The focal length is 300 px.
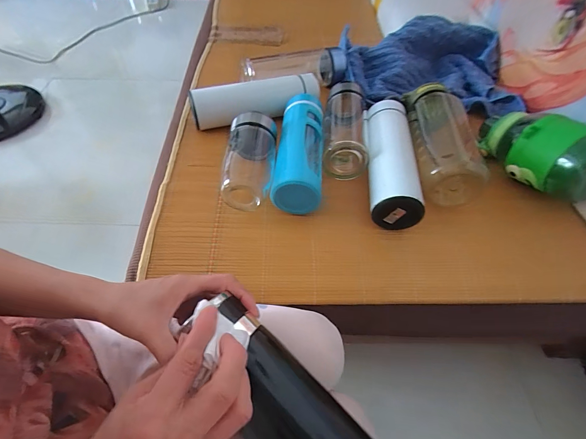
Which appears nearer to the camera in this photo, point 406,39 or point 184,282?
point 184,282

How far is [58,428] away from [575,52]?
79.8 centimetres

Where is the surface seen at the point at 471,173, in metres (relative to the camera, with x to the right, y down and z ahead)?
(0.215, -0.056, 0.377)

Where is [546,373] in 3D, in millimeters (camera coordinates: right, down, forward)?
(537, 330, 660)

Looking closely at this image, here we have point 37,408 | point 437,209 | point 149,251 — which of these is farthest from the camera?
point 437,209

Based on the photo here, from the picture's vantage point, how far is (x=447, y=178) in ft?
1.292

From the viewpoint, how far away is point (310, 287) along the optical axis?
37.1 centimetres

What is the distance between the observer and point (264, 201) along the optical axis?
1.368 feet

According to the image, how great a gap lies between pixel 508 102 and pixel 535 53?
0.080 meters

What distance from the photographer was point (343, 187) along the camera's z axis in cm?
46.4

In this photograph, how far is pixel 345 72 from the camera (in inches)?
23.27

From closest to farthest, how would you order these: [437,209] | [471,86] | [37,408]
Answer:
[37,408], [437,209], [471,86]

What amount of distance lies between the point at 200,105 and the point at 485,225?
47.4 cm

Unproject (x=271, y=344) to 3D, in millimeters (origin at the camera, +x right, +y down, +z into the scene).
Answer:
(-19, 108, 257)

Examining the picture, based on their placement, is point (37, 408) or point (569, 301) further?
point (569, 301)

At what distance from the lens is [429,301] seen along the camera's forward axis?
37.4 cm

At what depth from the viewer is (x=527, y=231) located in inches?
16.86

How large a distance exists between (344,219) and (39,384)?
379mm

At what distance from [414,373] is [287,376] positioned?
49.9 cm

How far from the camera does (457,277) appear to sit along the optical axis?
39.0cm

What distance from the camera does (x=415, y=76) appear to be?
60.6 cm

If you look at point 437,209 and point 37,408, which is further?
point 437,209

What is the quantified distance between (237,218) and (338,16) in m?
0.974
